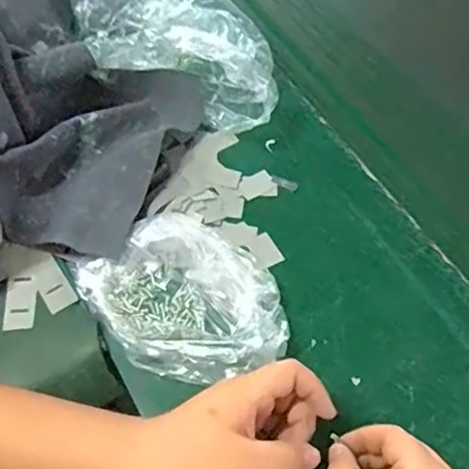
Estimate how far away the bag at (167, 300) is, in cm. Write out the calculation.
Opposite edges: (142, 220), (238, 375)
Actual size ≈ 14.6 cm
Size in pixels = sqrt((238 - 142)^2 + (375 - 220)^2) = 182 px
Focal length ≈ 610 px
Depth = focal length * actual size / size in pixels = 610 * 14.6 / 182 = 48.9 cm
